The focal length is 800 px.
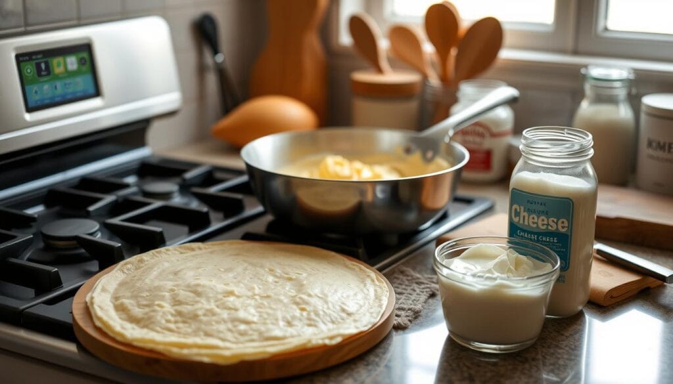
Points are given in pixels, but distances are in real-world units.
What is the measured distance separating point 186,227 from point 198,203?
12 cm

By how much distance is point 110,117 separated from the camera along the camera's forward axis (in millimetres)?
1366

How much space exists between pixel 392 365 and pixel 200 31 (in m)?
1.02

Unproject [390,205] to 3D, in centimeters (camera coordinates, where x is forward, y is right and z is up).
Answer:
(107, 7, -2)

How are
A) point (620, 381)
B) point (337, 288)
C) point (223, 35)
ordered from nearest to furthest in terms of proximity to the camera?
1. point (620, 381)
2. point (337, 288)
3. point (223, 35)

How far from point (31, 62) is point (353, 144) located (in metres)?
0.52

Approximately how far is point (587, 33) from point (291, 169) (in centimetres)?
67

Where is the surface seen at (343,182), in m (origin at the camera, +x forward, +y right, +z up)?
(1.04, 0.01, 0.01)

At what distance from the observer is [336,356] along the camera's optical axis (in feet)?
2.62

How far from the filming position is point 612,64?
1.47 m

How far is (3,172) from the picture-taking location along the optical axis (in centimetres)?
122

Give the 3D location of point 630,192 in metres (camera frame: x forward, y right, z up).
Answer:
(1.30, 0.48, 0.00)

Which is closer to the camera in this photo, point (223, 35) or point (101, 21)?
point (101, 21)

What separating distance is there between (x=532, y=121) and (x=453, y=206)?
1.13 feet

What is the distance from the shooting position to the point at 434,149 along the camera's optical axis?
1268mm

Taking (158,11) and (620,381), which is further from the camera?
(158,11)

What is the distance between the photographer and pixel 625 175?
138 centimetres

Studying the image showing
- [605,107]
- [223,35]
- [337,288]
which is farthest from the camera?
[223,35]

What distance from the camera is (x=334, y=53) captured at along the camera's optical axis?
1.75 metres

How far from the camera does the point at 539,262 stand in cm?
87

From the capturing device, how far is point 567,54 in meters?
1.56

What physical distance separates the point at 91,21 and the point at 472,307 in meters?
0.87
